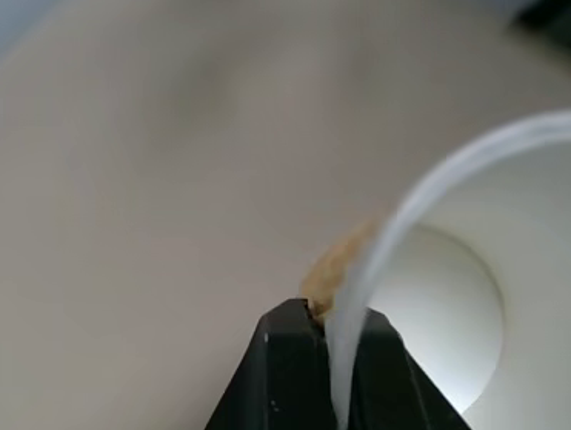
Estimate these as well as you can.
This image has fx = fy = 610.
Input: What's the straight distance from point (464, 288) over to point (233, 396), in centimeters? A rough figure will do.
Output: Roughly 8 cm in a straight line.
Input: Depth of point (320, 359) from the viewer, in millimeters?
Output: 67 mm, roughly.
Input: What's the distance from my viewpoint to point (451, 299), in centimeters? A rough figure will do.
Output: That's 13 cm.
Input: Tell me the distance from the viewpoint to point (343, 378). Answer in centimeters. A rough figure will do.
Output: Approximately 7 cm.
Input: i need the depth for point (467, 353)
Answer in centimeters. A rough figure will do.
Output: 13 cm, roughly.
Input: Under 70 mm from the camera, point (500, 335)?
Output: no
